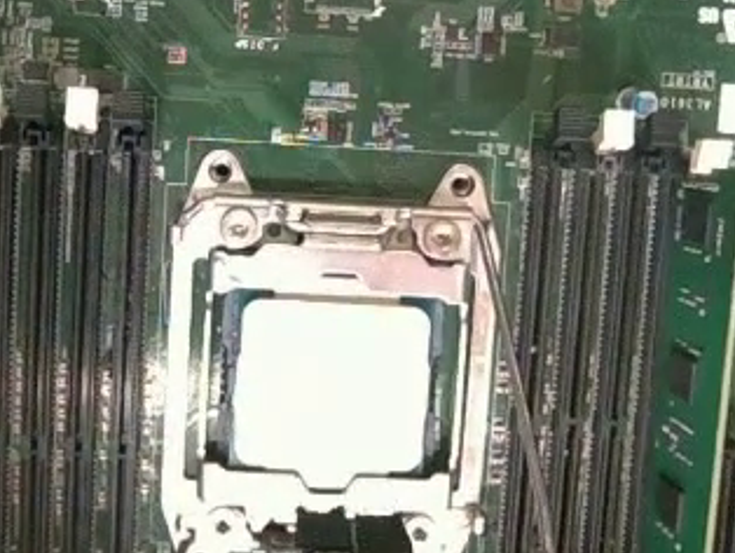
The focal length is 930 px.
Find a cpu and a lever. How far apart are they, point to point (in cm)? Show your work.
Cpu: at (335, 385), depth ≈ 21.3 cm
Lever: at (532, 460), depth ≈ 21.5 cm
Offset across the image ≈ 4.9 cm
Depth offset = 21.5 − 21.3 = 0.2 cm
Total distance = √(offset across the image² + depth offset²) = √(4.9² + 0.2²) = 4.9 cm
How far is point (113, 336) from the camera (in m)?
0.22
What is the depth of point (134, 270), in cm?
21.6
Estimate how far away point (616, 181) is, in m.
0.22
